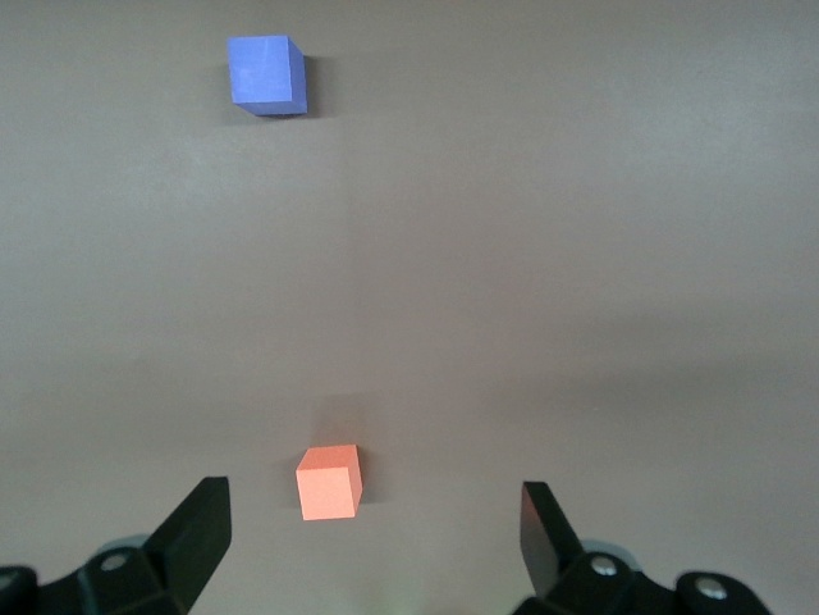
Should the blue block near <269, 86> go down or up in the frame in order to reach the orange block near <328, 473>?
Down.

Will moving the gripper forward by 700 mm overshoot the orange block near <328, 473> at the fingertips? Answer yes or no.
Yes.

Horizontally speaking, would a leftward step take the gripper toward the orange block near <328, 473>? Answer yes or no.
Yes.

State which side of the image the blue block near <269, 86> should be moved toward to align with the gripper.
Right.

